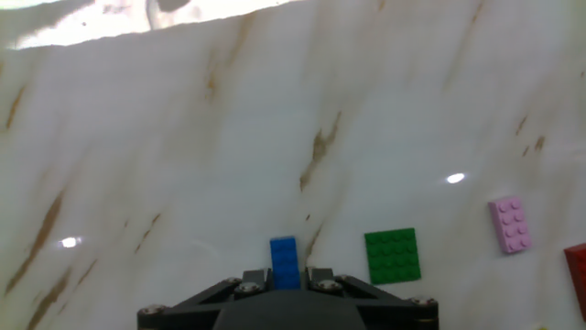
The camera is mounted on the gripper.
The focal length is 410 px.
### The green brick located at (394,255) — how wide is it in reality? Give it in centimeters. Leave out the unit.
3.1

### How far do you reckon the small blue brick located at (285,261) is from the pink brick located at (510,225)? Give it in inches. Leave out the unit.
5.6

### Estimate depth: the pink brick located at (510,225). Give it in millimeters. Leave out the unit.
260

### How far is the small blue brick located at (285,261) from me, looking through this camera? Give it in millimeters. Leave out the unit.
253

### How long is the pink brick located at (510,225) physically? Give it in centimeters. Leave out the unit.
3.5

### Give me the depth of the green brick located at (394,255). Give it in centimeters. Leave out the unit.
26.3

